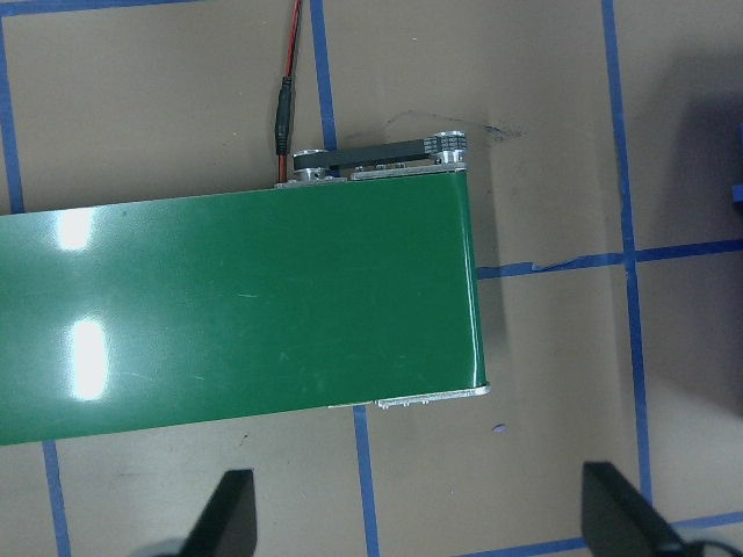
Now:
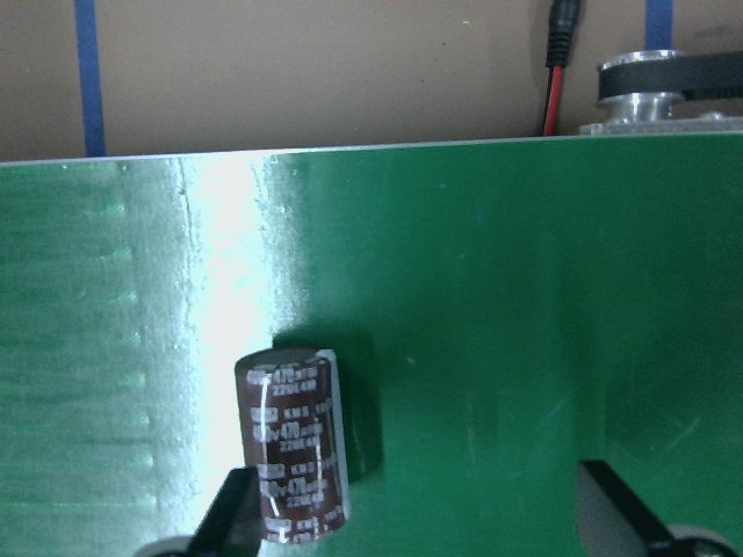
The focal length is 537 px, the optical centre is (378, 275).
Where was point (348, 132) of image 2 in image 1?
[176, 192]
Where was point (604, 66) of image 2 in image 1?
[294, 155]
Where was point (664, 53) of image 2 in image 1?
[317, 151]
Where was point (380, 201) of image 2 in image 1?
[189, 223]
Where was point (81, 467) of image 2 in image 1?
[32, 382]
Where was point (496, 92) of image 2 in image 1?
[254, 168]
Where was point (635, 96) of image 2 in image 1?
[308, 169]
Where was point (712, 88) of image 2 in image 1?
[338, 165]
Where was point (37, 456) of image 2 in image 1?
[3, 381]
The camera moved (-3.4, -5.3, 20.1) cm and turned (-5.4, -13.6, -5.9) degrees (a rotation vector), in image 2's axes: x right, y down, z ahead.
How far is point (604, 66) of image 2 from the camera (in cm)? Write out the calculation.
In image 1: (294, 155)
Lens distortion: small
Corrected for the turn = (294, 155) rotated by (5.4, 13.6, 5.9) degrees = (437, 100)
Parallax in x = 437 - 604 = -167 px
Pixels from centre = 437 - 378 = 59 px
Depth = (focal length * move right - pixels from centre * move ahead) / parallax = (537 * (-3.4) - 59 * 20.1) / (-167) = (-1825.8 - 1185.9) / (-167) = -3011.7 / (-167) = 18.0 cm
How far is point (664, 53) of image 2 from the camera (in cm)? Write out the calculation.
In image 1: (317, 151)
Lens distortion: small
Corrected for the turn = (317, 151) rotated by (5.4, 13.6, 5.9) degrees = (461, 96)
Parallax in x = 461 - 664 = -203 px
Pixels from centre = 461 - 378 = 83 px
Depth = (focal length * move right - pixels from centre * move ahead) / parallax = (537 * (-3.4) - 83 * 20.1) / (-203) = (-1825.8 - 1668.3) / (-203) = -3494.1 / (-203) = 17.2 cm
